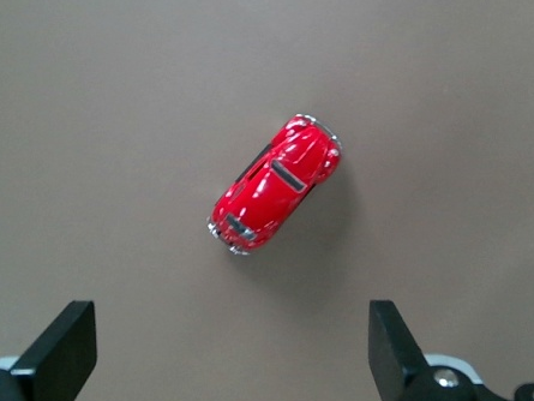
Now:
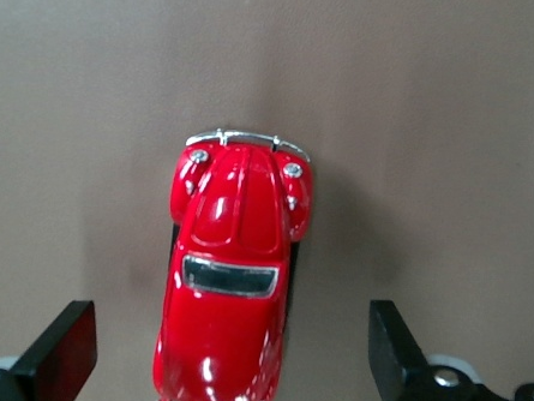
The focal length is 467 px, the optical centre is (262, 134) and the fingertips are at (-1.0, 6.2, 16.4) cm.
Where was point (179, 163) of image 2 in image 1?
[288, 121]
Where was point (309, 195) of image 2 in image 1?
[334, 167]
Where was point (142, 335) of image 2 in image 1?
[215, 188]
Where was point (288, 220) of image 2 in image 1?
[321, 170]
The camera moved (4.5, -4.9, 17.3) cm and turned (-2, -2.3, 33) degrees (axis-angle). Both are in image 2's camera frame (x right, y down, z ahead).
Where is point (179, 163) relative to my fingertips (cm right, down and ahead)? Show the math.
In image 1: (288, 121)
Lens distortion: small
With the camera's turn undone = (288, 121) rotated by (2, 2.3, -33) degrees = (290, 88)
Disparity in x = 290 − 179 = 111 px
Pixels from centre = 290 − 262 = 28 px
Depth = (focal length × move right − pixels from centre × move ahead) / disparity = (467 × 4.5 − 28 × 17.3) / 111 = (2101.5 − 484.4) / 111 = 1617.1 / 111 = 14.6 cm
Right of the camera = (x − centre x) × depth / focal length = (179 − 262) × 14.6 / 467 = -2.6 cm
Down from the camera = (y − centre y) × depth / focal length = (163 − 134) × 14.6 / 467 = 0.9 cm
Offset = (right, down, depth) − fingertips = (-2.6, 0.9, 14.6) − (-1.0, 6.2, 16.4) = (-1.6, -5.3, -1.8) cm
Between the fingers? no
